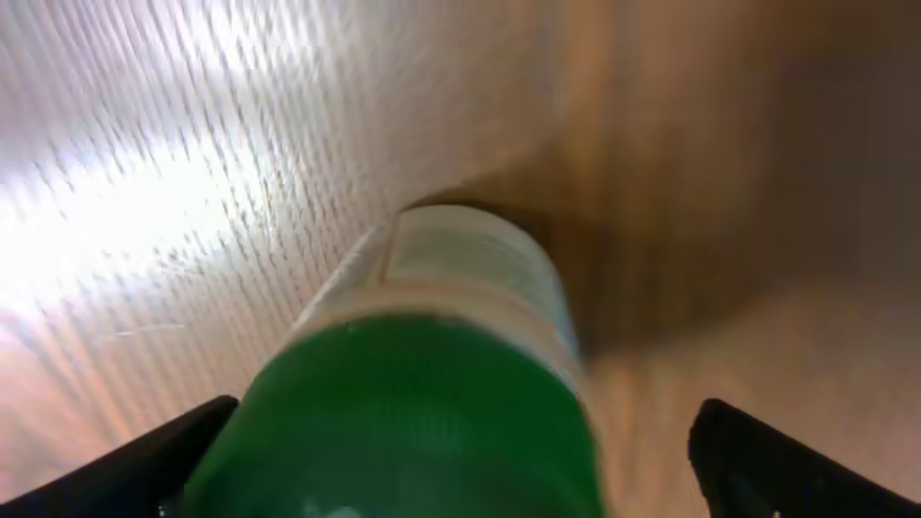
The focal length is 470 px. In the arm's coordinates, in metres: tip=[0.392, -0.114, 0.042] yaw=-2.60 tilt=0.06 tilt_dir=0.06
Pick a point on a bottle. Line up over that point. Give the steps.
Bottle: pixel (430, 376)
Going straight down, the gripper lands at: (469, 300)
Offset right in the picture ≈ -0.003 m
Offset up in the picture ≈ 0.026 m (as if seen from straight overhead; perspective puts the point's pixel below the landing spot)
Picture right, in the arm's axes = (cos(yaw), sin(yaw)) = (cos(-2.60), sin(-2.60)) = (-0.857, -0.516)
Picture up, in the arm's axes = (-sin(yaw), cos(yaw)) = (0.516, -0.857)
Move = offset right · picture right + offset up · picture up = -0.003 · (-0.857, -0.516) + 0.026 · (0.516, -0.857) = (0.016, -0.021) m
New position = tip + move = (0.392, -0.114) + (0.016, -0.021) = (0.408, -0.135) m
Length of the move = √(0.016² + (-0.021)²) = 0.026 m
Lined up before moving (within 0.02 m)? 0.026 ≥ 0.02, so no
